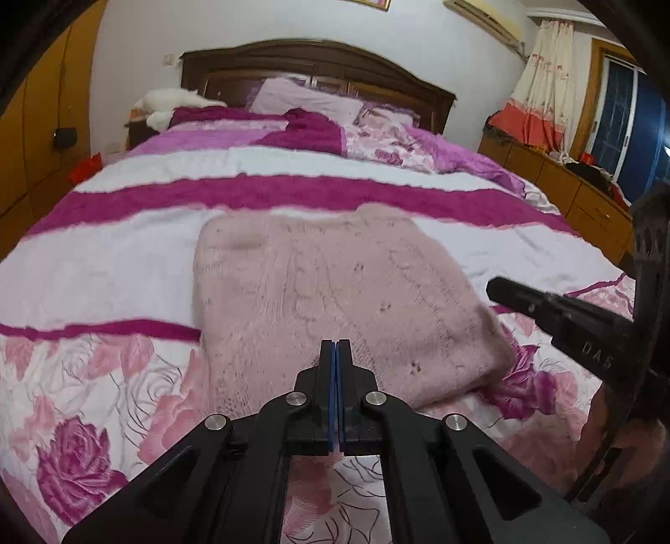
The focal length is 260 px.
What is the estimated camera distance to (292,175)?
46.7 centimetres

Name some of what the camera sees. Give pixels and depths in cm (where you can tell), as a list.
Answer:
- bedspread [104, 260]
- pink knitted garment [327, 285]: 17.3 cm

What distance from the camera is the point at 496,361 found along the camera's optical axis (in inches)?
5.57

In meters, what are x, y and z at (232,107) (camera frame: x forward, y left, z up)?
(1.288, 0.665, 1.127)

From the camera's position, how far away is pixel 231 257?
0.17 m

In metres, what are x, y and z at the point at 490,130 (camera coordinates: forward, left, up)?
(1.737, -1.433, 1.387)

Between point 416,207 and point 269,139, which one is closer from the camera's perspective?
point 416,207

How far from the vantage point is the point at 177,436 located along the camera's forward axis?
4.28 inches

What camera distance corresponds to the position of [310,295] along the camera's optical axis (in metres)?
0.16

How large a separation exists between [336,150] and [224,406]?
2.258 ft

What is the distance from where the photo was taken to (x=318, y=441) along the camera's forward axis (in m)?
0.06

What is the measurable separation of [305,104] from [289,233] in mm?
1519

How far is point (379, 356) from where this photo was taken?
13.5 cm

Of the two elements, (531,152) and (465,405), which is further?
(531,152)

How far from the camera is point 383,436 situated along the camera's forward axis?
63 millimetres

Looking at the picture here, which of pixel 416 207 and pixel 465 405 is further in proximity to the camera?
pixel 416 207

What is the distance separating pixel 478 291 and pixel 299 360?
24.1cm

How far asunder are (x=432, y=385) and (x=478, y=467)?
9.1 centimetres
